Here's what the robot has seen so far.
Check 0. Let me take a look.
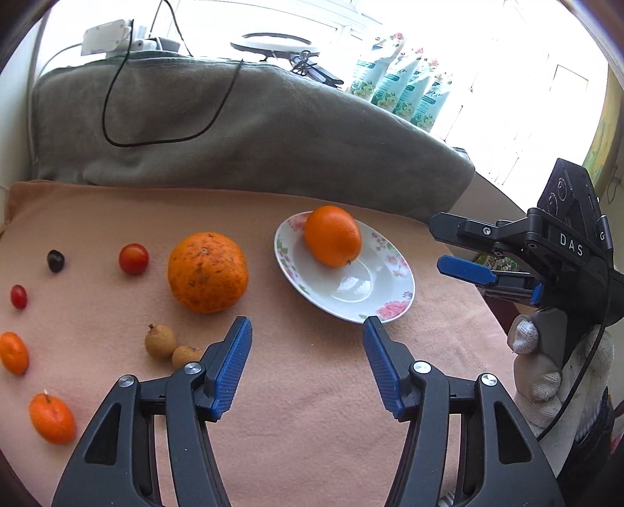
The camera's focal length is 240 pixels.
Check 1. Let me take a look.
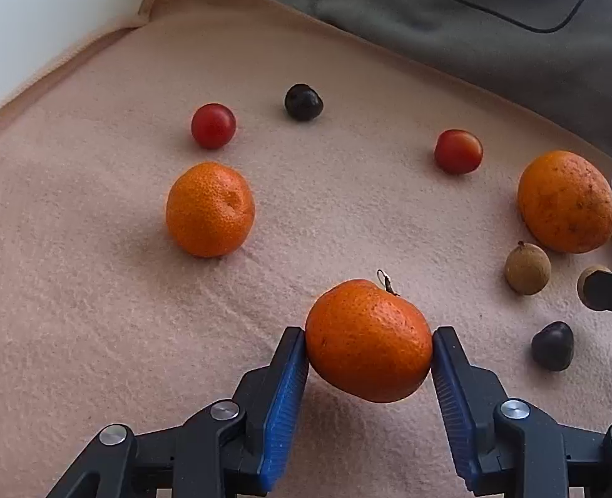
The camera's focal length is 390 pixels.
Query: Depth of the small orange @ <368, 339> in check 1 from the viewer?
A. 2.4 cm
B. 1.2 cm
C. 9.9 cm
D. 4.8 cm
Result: C. 9.9 cm
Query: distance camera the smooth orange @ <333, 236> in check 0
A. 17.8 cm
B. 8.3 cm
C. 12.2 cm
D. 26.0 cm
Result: D. 26.0 cm
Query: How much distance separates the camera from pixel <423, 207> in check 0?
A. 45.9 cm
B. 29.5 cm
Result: A. 45.9 cm
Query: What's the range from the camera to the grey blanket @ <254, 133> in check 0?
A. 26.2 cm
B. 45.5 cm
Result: A. 26.2 cm
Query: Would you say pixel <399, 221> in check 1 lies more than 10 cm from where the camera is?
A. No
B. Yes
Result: B. Yes
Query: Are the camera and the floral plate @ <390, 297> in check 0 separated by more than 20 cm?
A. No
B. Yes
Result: B. Yes
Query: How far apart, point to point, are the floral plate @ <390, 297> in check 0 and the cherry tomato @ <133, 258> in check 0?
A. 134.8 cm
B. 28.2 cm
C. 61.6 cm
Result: B. 28.2 cm
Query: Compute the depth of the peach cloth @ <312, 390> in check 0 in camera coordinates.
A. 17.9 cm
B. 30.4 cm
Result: A. 17.9 cm
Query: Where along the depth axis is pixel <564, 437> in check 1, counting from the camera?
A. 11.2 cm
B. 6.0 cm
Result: B. 6.0 cm
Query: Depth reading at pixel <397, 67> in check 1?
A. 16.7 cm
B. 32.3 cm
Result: B. 32.3 cm
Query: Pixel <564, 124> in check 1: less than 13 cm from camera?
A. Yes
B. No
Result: B. No
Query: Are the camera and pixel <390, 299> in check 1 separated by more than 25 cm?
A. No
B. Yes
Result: A. No
